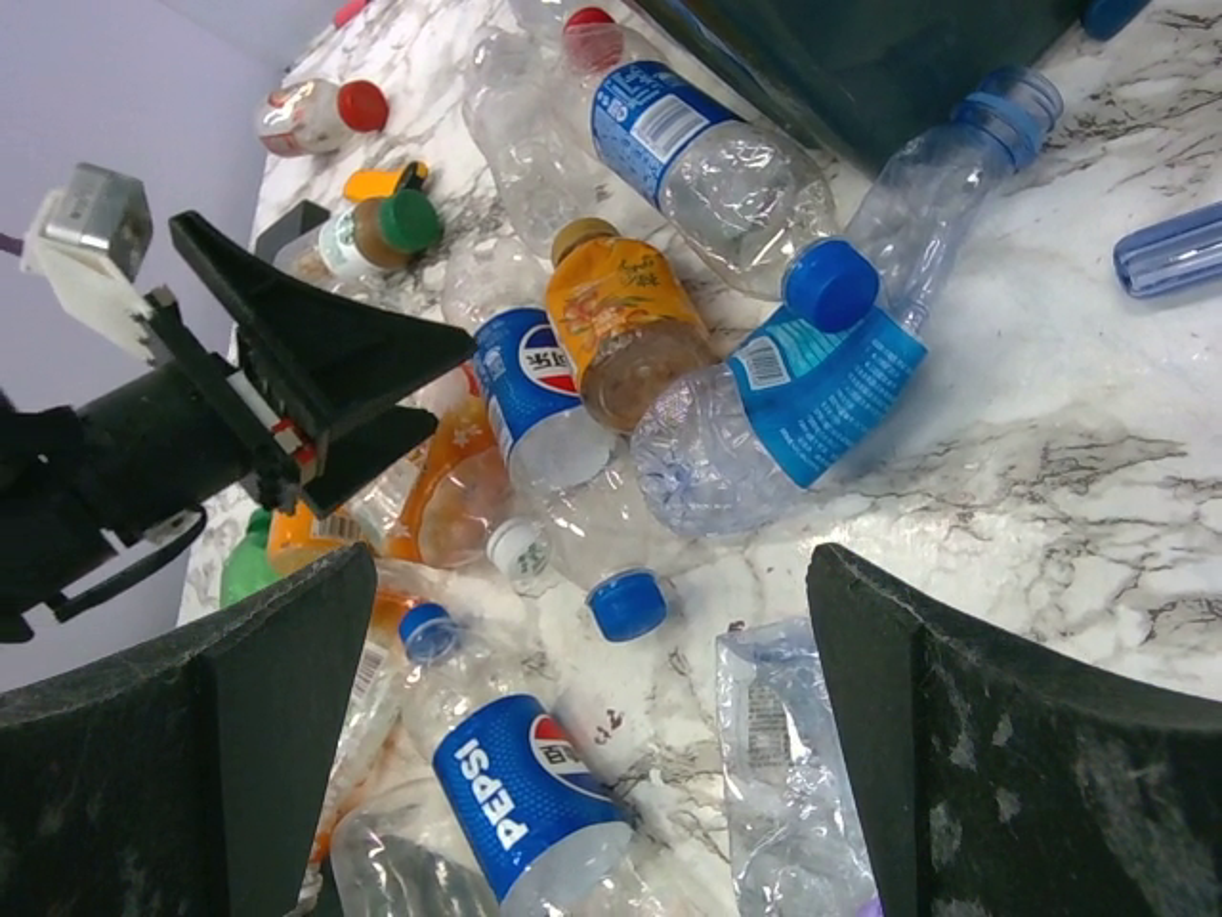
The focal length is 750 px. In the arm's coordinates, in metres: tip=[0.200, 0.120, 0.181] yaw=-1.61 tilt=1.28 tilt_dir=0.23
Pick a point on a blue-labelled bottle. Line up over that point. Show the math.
Blue-labelled bottle: pixel (736, 440)
Where the gripper would land: (917, 620)
Error right in the image ≈ -0.045 m
Error up in the image ≈ 0.069 m
Image right, in the arm's axes = (cos(yaw), sin(yaw)) = (cos(-1.61), sin(-1.61)) = (-0.039, -0.999)
Image up, in the arm's axes = (-sin(yaw), cos(yaw)) = (0.999, -0.039)
Move = error right × image right + error up × image up = -0.045 × (-0.039, -0.999) + 0.069 × (0.999, -0.039) = (0.071, 0.042) m
New position = tip + move = (0.200, 0.120) + (0.071, 0.042) = (0.271, 0.162) m
Length of the move = √(0.071² + 0.042²) = 0.082 m
Lined up already (within 0.02 m)? 0.082 ≥ 0.02, so no
